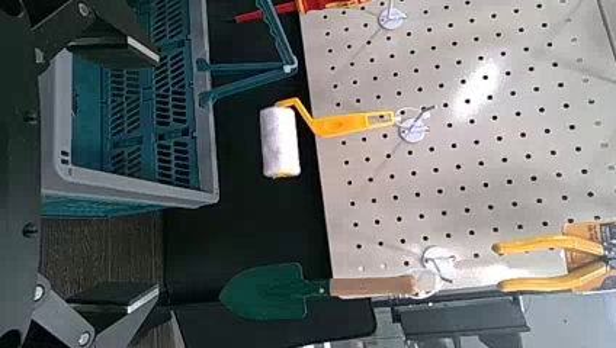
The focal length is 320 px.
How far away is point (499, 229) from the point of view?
15.58 inches

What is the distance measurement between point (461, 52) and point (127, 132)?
458mm

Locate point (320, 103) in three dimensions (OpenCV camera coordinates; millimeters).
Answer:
(16, -107, 463)

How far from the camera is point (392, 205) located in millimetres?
423

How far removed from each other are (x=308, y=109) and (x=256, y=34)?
169 millimetres

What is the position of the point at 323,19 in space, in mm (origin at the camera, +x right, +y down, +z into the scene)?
(21, -243, 483)

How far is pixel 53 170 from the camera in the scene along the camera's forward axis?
0.562 feet

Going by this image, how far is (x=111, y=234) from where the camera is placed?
0.396m

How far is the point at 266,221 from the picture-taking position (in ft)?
1.514

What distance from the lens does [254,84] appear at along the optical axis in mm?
373

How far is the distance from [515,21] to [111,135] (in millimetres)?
560

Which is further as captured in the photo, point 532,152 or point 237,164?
point 237,164

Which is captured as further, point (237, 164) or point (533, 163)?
point (237, 164)

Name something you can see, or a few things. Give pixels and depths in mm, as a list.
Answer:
- crate [131,116]: 395 mm

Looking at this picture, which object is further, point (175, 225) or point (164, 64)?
point (175, 225)

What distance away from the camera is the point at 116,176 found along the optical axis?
0.707 feet

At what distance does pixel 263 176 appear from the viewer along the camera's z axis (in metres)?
0.473

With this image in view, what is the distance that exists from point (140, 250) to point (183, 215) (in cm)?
7.6
